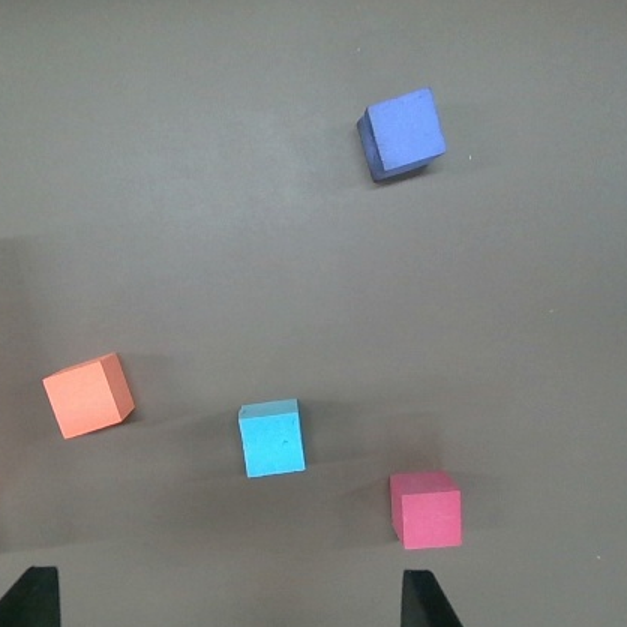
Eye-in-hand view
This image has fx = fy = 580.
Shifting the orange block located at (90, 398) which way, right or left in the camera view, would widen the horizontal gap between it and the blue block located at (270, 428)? left
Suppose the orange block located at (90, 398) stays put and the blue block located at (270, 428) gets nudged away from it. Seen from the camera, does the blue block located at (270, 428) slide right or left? right
